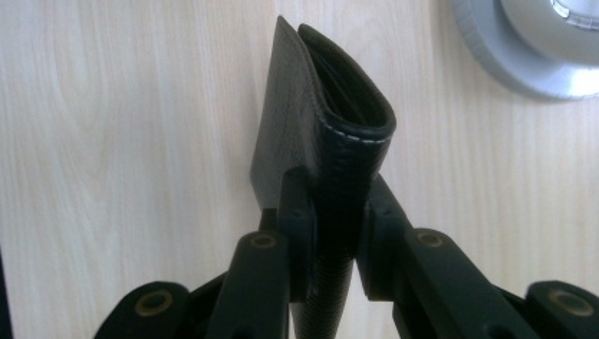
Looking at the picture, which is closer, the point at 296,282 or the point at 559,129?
the point at 296,282

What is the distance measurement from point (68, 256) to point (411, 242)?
231mm

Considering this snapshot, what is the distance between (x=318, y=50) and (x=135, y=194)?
0.526ft

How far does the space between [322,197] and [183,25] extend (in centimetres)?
17.7

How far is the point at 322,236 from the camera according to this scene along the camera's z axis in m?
0.09

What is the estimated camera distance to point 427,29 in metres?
0.22

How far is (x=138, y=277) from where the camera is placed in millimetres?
214

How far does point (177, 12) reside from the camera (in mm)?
200

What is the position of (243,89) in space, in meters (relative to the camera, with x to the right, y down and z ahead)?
(-0.037, -0.053, 0.209)

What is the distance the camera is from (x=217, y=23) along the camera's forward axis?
203 millimetres

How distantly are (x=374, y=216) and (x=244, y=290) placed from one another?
1.43 inches

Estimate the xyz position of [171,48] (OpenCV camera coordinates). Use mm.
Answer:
(-83, -79, 202)

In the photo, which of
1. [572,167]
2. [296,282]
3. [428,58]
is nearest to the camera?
[296,282]

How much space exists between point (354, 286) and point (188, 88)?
0.595 ft

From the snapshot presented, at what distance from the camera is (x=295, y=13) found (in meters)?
0.21

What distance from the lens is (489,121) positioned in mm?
229

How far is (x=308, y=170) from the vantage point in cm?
8.8

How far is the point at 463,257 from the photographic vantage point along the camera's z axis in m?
0.06

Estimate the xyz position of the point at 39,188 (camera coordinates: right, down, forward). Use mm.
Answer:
(-169, 13, 202)

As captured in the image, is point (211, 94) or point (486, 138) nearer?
point (211, 94)

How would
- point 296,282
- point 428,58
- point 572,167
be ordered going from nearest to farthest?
point 296,282 < point 428,58 < point 572,167

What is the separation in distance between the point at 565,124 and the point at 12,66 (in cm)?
38.6

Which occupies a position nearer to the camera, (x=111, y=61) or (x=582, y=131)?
(x=111, y=61)
